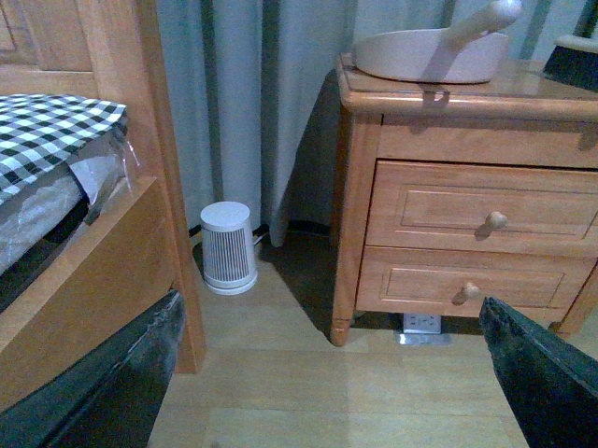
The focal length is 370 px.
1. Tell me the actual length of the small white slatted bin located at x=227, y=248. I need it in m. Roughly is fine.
around 0.23 metres
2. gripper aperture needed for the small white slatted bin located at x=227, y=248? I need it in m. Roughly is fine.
Just about 0.12 metres.
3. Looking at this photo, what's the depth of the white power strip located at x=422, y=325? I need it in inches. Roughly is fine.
Estimated at 31 inches.
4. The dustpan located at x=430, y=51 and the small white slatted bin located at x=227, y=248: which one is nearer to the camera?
The dustpan, it seems.
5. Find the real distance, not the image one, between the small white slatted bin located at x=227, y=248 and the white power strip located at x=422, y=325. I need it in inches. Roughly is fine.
That's roughly 18 inches.
